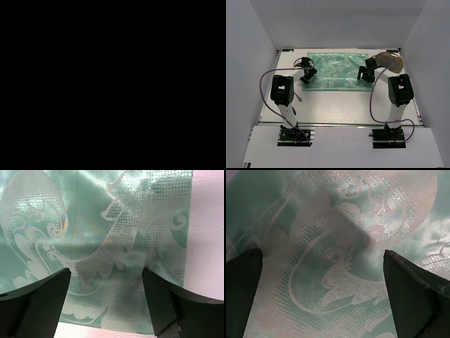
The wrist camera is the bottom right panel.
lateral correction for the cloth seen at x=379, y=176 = right 0.038 m
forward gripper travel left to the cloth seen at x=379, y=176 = 0.038 m
